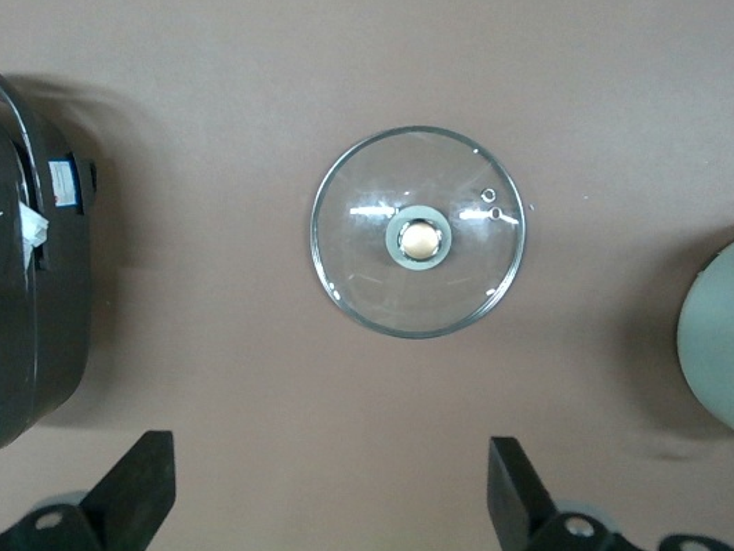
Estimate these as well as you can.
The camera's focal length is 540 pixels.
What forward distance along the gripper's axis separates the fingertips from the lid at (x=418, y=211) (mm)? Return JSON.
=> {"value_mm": 411}
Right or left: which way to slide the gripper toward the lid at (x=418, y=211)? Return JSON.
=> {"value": "right"}
